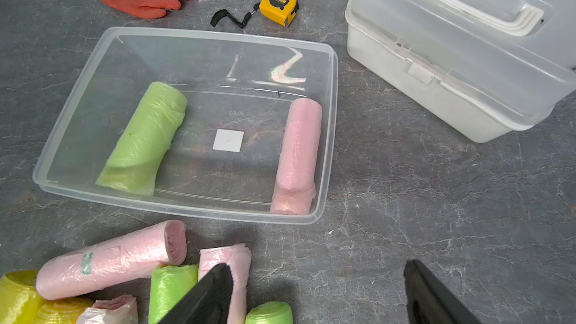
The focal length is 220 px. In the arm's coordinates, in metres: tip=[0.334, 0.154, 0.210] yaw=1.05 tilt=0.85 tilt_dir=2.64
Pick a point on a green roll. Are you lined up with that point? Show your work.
Green roll: pixel (132, 165)
Going straight down, the gripper lands at: (318, 261)
Offset right in the image: about -0.229 m
Offset up in the image: about 0.098 m
Image right, in the arm's axes = (cos(yaw), sin(yaw)) = (cos(1.05), sin(1.05)) = (0.498, 0.867)
Image up, in the arm's axes = (-sin(yaw), cos(yaw)) = (-0.867, 0.498)
Move = offset right * image right + offset up * image up = -0.229 * (0.498, 0.867) + 0.098 * (-0.867, 0.498) = (-0.199, -0.150) m
New position = tip + move = (0.334, 0.154) + (-0.199, -0.150) = (0.135, 0.004) m
Distance to move = sqrt((-0.199)^2 + (-0.150)^2) = 0.249 m
Lined up (within 0.02 m)? 0.249 >= 0.02, so no
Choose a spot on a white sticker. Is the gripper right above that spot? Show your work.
White sticker: pixel (228, 140)
Going straight down, the gripper lands at: (318, 261)
Offset right in the image: about -0.135 m
Offset up in the image: about 0.151 m
Image right, in the arm's axes = (cos(yaw), sin(yaw)) = (cos(1.05), sin(1.05)) = (0.498, 0.867)
Image up, in the arm's axes = (-sin(yaw), cos(yaw)) = (-0.867, 0.498)
Move = offset right * image right + offset up * image up = -0.135 * (0.498, 0.867) + 0.151 * (-0.867, 0.498) = (-0.198, -0.042) m
New position = tip + move = (0.334, 0.154) + (-0.198, -0.042) = (0.136, 0.112) m
Distance to move = sqrt((-0.198)^2 + (-0.042)^2) = 0.202 m
Lined up (within 0.02 m)? 0.202 >= 0.02, so no
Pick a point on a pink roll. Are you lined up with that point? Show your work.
Pink roll: pixel (121, 260)
Going straight down, the gripper lands at: (318, 261)
Offset right in the image: about -0.214 m
Offset up in the image: about -0.001 m
Image right, in the arm's axes = (cos(yaw), sin(yaw)) = (cos(1.05), sin(1.05)) = (0.498, 0.867)
Image up, in the arm's axes = (-sin(yaw), cos(yaw)) = (-0.867, 0.498)
Move = offset right * image right + offset up * image up = -0.214 * (0.498, 0.867) + (-0.001) * (-0.867, 0.498) = (-0.106, -0.186) m
New position = tip + move = (0.334, 0.154) + (-0.106, -0.186) = (0.228, -0.032) m
Distance to move = sqrt((-0.106)^2 + (-0.186)^2) = 0.214 m
Lined up (within 0.02 m)? 0.214 >= 0.02, so no
